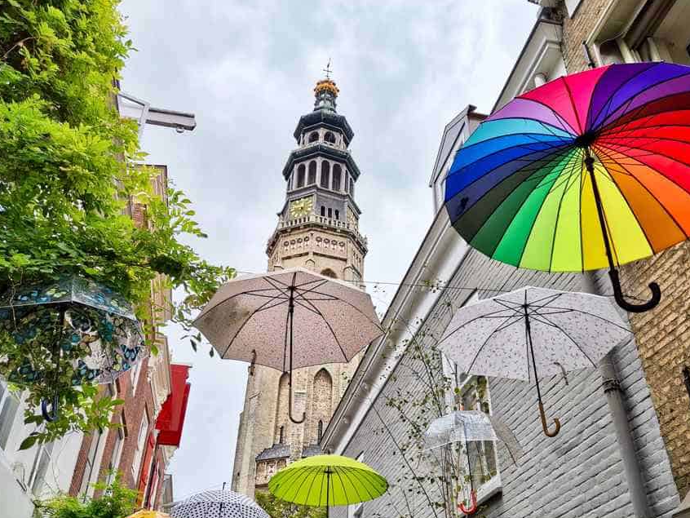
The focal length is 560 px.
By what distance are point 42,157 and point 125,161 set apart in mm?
1193

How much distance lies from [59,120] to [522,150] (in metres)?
3.40

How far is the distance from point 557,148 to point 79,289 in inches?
107

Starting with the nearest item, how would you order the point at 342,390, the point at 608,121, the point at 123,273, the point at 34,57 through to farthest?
the point at 608,121, the point at 123,273, the point at 34,57, the point at 342,390

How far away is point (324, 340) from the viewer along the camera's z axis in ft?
15.4

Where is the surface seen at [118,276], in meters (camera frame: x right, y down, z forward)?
(-1.36, 0.11, 3.42)

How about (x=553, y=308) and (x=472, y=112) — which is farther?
(x=472, y=112)

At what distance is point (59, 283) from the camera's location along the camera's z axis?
312 cm

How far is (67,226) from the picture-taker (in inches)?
138

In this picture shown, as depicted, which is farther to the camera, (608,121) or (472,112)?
(472,112)

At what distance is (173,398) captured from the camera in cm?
2231

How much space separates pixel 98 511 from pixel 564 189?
838 cm

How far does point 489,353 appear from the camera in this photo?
4801 millimetres

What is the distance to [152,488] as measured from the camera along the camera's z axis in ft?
73.4

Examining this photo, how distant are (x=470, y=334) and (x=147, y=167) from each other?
120 inches

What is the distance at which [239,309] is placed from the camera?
4.57m

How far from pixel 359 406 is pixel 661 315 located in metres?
9.53

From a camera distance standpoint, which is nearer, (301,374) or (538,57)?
(538,57)

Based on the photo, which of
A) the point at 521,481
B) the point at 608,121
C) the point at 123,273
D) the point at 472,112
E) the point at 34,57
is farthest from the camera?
the point at 472,112

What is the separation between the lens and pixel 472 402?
297 inches

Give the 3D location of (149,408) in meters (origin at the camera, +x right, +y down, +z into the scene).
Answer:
(-6.32, 4.85, 18.22)

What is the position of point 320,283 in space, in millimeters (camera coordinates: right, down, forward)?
(-189, 196, 4455)

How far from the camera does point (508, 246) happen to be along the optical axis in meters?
3.49
